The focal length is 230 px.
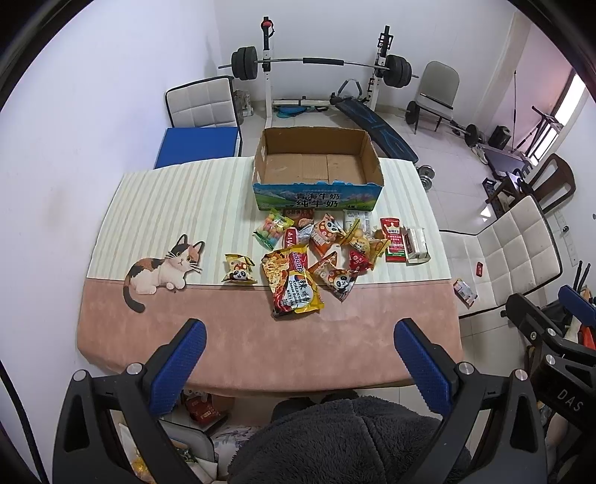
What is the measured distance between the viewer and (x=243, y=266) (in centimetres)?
53.6

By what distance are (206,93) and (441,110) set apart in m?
1.988

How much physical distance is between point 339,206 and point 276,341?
37.9 cm

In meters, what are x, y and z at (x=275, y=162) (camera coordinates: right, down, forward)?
(-0.073, -0.285, 0.687)

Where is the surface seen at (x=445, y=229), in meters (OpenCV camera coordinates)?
(1.066, -0.169, 1.417)

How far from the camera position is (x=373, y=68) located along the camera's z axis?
151.5cm

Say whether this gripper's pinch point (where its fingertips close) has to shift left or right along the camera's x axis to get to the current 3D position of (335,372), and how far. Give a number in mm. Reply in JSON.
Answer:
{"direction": "right", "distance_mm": 84}

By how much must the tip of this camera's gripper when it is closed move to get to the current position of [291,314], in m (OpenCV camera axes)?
(-0.016, 0.110, 0.392)

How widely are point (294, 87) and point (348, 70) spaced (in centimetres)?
54.7

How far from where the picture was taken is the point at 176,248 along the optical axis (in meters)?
0.577

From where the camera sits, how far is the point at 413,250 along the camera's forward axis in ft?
1.899

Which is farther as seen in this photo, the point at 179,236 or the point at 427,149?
the point at 427,149

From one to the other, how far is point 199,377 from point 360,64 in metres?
2.142

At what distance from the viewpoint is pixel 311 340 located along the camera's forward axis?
0.499 meters

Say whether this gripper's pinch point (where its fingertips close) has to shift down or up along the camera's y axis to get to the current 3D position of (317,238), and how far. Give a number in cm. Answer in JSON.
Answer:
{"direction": "up", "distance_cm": 7.0}

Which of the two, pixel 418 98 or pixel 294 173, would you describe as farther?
pixel 418 98

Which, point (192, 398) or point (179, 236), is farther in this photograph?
point (192, 398)

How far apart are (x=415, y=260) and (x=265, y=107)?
2.134 metres

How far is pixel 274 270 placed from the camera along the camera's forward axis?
0.545 m

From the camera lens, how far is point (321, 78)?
5.486 ft

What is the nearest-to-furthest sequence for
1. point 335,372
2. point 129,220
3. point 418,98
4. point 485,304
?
point 335,372 < point 129,220 < point 485,304 < point 418,98

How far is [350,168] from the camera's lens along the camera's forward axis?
686mm

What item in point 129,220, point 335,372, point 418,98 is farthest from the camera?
point 418,98

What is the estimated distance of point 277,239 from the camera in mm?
590

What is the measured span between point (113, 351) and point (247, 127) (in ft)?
6.686

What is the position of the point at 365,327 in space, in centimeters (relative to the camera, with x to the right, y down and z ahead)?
(16.0, 17.8, 51.2)

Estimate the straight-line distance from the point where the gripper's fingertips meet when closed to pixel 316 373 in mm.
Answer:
415
